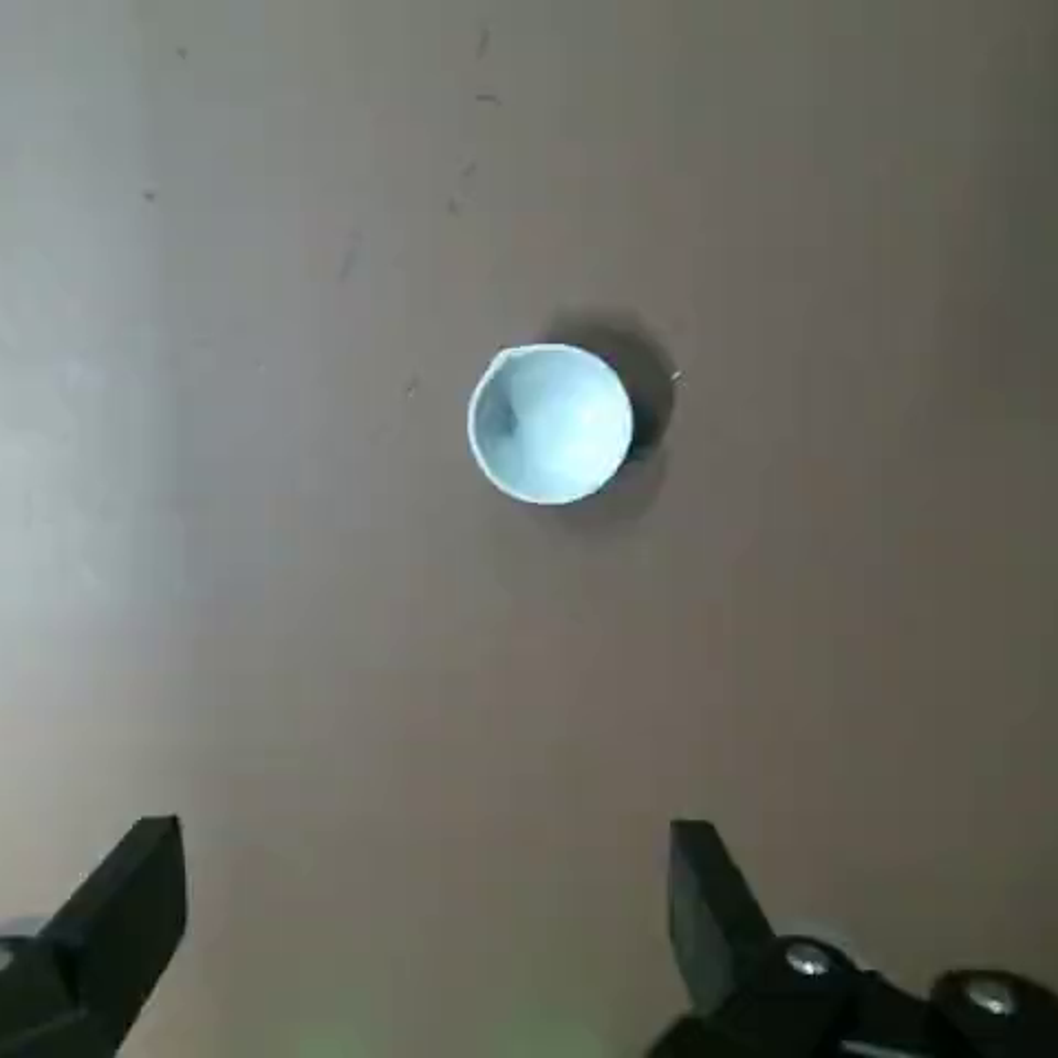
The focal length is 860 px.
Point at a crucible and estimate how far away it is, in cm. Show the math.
Location: (552, 424)
Endpoints: (468, 425), (633, 425)
Apparent size = 633 - 468 = 165 px
True size ≈ 6.7 cm
Distance = focal length · true size / apparent size = 860 · 6.7 / 165 = 34.9 cm
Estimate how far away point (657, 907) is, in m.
0.456
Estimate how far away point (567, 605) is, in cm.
39.7
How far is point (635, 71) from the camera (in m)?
0.316
